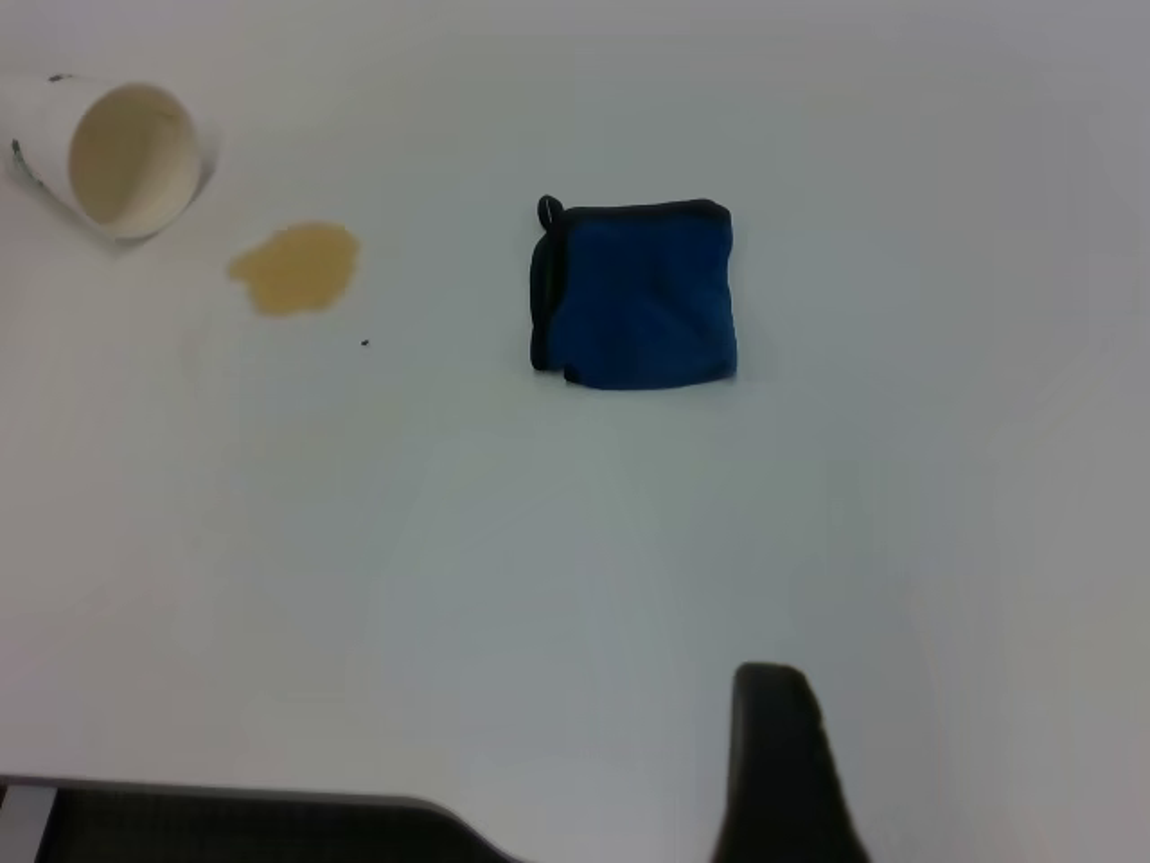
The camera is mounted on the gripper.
Tell me the width of the blue rag at <633, 293> in the real world. In inches, please.
4.3
Tell me the width of the tea stain at <295, 266> in the real world. In inches, please.
2.7
Identify whichever of the tea stain at <295, 266> and the table at <539, 576> lies farther from the camera.
tea stain
